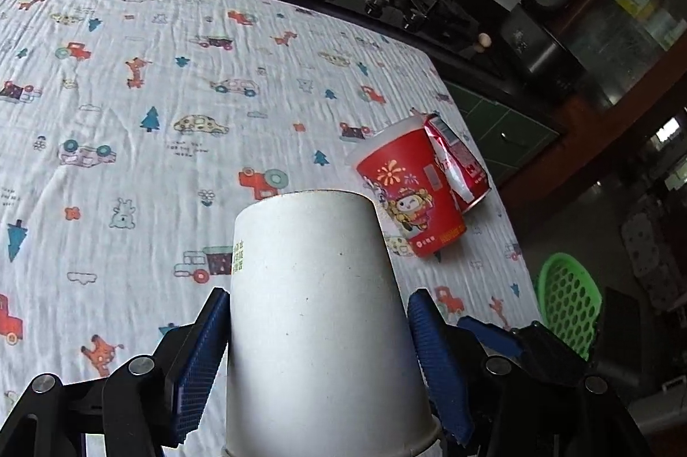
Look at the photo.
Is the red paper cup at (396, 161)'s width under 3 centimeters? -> No
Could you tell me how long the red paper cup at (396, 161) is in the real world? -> Roughly 11.6 centimeters
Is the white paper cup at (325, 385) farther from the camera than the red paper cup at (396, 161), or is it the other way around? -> The red paper cup
